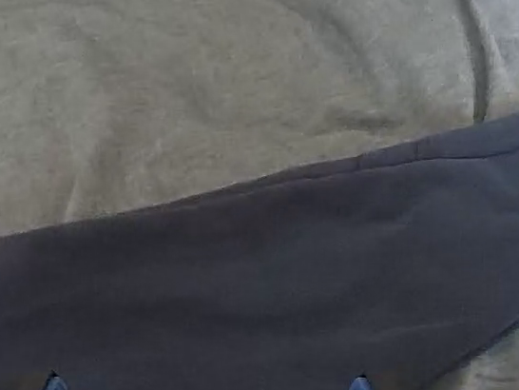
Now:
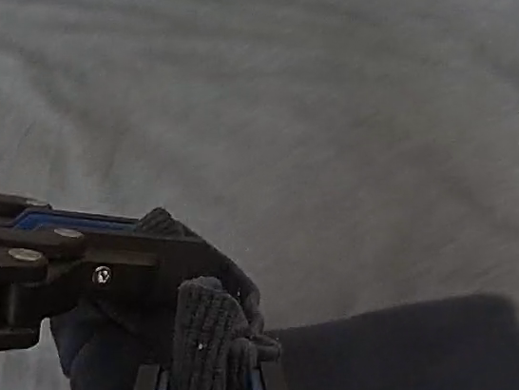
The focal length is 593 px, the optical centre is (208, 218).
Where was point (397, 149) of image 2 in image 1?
[142, 57]
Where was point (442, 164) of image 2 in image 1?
[179, 67]
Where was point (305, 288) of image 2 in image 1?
[37, 179]
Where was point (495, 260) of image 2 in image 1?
[206, 146]
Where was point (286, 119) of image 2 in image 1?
[55, 40]
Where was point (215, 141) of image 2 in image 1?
out of view
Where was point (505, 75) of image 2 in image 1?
out of view
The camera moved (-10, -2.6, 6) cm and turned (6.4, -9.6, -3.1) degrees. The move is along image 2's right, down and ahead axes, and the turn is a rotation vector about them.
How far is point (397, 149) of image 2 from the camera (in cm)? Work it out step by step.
Match in image 1: (142, 57)
Lens distortion: too large to triangulate
Depth by eye ≈ 39.0 cm
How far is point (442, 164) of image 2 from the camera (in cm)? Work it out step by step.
Match in image 1: (179, 67)
Lens distortion: too large to triangulate
Depth by eye ≈ 37.1 cm
